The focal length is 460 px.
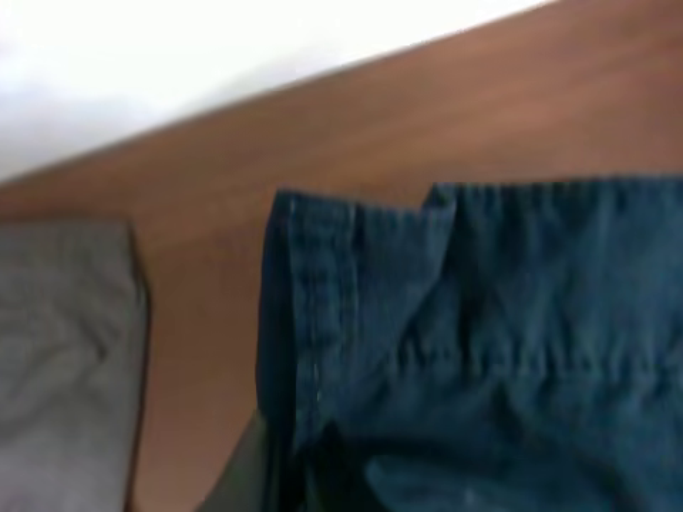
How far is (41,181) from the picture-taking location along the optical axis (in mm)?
512

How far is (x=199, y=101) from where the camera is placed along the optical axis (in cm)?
51.9

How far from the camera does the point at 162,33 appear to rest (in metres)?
0.413

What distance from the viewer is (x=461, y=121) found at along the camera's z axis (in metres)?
0.526

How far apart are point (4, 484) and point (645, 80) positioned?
768 mm

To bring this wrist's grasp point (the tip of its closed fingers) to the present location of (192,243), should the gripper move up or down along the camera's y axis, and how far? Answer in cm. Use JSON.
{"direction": "up", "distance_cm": 4.7}

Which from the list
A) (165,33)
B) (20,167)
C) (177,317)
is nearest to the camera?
(165,33)

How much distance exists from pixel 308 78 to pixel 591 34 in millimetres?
327

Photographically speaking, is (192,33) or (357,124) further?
(357,124)

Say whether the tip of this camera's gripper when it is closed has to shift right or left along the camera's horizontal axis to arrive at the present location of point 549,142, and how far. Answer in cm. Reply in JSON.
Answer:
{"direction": "right", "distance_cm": 23.3}

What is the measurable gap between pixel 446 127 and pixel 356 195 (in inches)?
5.02

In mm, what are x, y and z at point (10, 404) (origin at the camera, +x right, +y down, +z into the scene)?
(-317, 143, 411)

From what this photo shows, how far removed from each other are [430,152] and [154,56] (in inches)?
11.89

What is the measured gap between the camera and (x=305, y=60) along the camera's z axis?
518 millimetres

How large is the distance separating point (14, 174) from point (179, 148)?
20.4 cm

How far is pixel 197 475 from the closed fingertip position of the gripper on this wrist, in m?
0.402

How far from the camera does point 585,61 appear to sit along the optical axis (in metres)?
0.544

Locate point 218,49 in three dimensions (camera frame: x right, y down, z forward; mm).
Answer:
(-125, -209, 456)

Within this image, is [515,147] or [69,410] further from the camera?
[515,147]

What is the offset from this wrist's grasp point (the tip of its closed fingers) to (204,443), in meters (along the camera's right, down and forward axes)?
(-0.124, 0.149, 0.345)

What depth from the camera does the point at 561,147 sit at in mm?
518

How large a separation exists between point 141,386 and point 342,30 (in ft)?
1.403

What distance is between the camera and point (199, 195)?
50.6 cm

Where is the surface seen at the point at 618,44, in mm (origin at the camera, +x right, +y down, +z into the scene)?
(311, -239, 549)

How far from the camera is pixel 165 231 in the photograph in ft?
1.624

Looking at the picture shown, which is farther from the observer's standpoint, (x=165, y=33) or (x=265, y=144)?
(x=265, y=144)

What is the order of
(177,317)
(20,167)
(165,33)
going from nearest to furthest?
(165,33) < (177,317) < (20,167)
